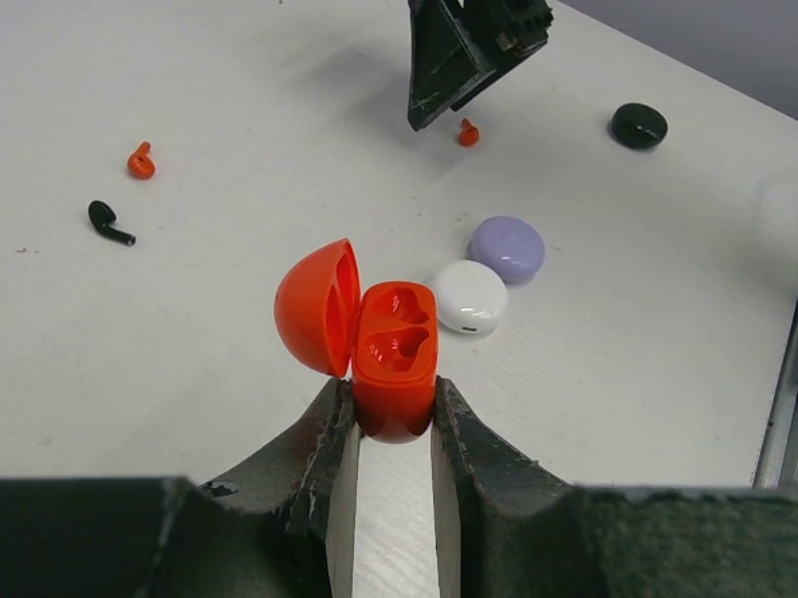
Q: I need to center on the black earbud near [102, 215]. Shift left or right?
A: left
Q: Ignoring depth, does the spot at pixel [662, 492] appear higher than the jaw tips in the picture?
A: no
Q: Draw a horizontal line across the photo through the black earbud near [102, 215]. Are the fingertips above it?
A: no
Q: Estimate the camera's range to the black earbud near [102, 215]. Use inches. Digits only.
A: 12.1
